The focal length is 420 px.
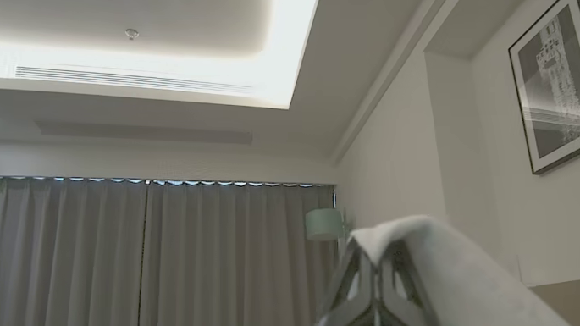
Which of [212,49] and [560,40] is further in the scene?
[212,49]

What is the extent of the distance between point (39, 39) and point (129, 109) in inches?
25.88

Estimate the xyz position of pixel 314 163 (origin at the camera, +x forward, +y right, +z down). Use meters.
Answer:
(3.856, 0.231, 0.008)

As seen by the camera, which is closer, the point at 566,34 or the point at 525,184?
the point at 566,34

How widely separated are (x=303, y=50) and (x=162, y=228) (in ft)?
6.17

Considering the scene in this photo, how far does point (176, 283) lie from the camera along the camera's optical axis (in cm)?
331.8

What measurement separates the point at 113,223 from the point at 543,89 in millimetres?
3124

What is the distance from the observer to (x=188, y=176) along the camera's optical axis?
12.008 ft

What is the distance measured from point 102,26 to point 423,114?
187.2 cm

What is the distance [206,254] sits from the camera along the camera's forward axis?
343.0 cm

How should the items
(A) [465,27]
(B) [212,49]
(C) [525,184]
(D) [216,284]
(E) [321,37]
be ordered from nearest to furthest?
1. (C) [525,184]
2. (A) [465,27]
3. (E) [321,37]
4. (B) [212,49]
5. (D) [216,284]

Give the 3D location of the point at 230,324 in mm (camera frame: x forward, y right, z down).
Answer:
(3236, -462, 1259)

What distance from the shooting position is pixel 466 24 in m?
1.92

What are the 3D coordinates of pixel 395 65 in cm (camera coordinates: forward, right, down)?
(239.8, 61.1, -56.6)

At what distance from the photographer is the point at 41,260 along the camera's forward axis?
129.03 inches

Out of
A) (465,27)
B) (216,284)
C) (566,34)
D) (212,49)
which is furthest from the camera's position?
(216,284)

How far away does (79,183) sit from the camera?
139.64 inches

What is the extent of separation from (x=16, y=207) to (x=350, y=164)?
2.51m

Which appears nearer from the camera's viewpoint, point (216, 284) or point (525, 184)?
point (525, 184)

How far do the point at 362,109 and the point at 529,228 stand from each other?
1.59 m

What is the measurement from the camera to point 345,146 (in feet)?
11.25

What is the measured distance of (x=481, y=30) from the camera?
1.94m

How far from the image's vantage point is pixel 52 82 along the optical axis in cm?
295.8
